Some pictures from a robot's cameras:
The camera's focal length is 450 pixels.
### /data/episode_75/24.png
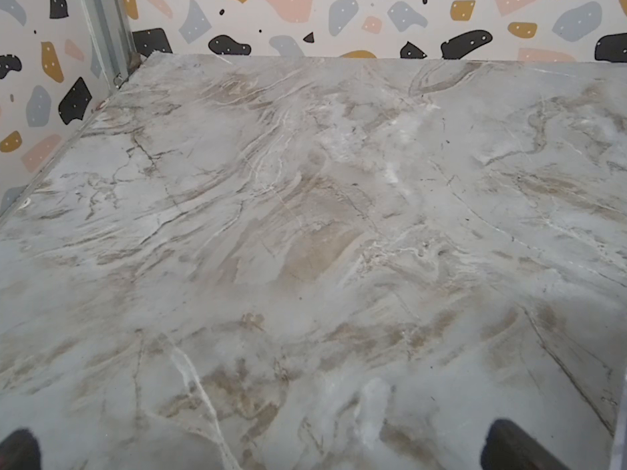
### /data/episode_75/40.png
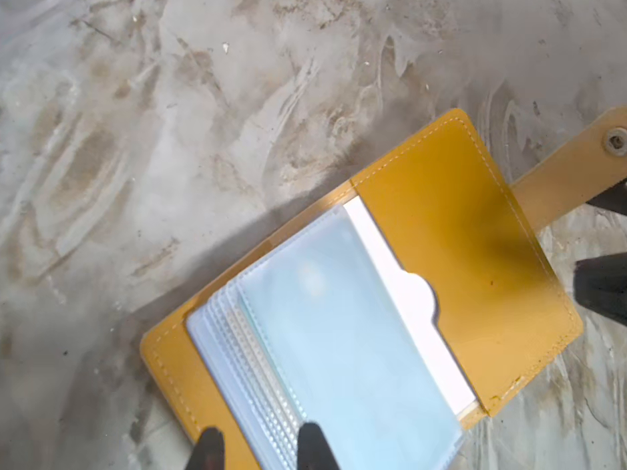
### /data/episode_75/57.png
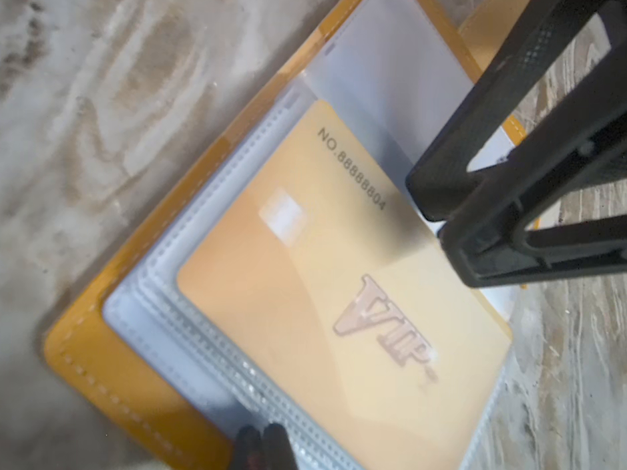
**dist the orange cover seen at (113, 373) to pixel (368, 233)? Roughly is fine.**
64 millimetres

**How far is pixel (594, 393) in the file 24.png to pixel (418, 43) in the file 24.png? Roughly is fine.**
355 millimetres

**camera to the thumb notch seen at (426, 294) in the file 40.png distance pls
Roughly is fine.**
186 millimetres

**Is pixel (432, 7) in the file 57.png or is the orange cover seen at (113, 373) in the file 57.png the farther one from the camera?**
Pixel (432, 7) in the file 57.png

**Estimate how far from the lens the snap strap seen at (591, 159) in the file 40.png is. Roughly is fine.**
182 millimetres

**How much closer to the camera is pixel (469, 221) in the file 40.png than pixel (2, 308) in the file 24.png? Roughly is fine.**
46 millimetres

